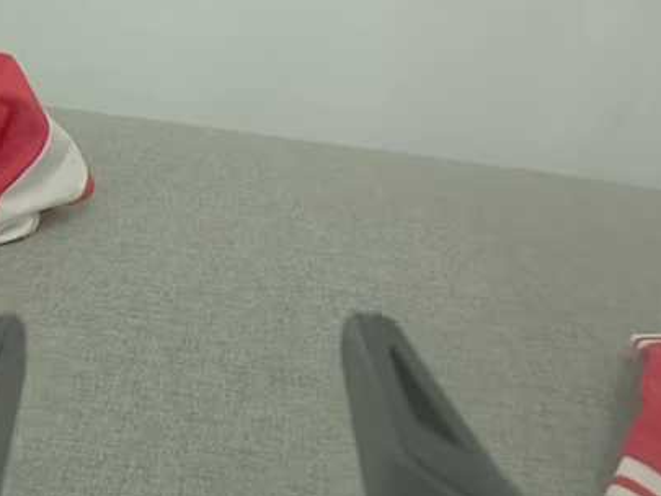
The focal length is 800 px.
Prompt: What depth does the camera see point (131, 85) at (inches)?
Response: 25.3 in

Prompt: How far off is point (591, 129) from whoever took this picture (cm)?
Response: 68.3 cm

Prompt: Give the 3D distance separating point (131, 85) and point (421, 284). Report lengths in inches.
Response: 15.4 in

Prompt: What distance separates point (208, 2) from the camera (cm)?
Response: 62.1 cm

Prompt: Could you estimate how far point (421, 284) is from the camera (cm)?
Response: 34.1 cm

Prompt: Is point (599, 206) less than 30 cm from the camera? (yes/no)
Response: no

